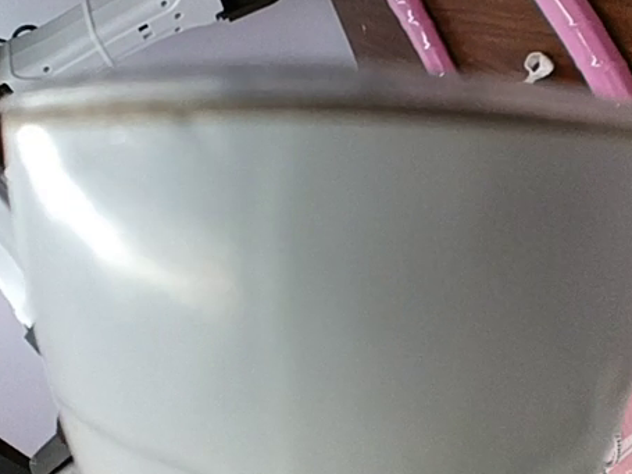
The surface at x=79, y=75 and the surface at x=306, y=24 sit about 13.9 inches from each other.
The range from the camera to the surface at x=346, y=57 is 25.3 inches.
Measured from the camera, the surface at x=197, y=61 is 22.6 inches away.
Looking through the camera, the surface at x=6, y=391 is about 28.4 inches away.
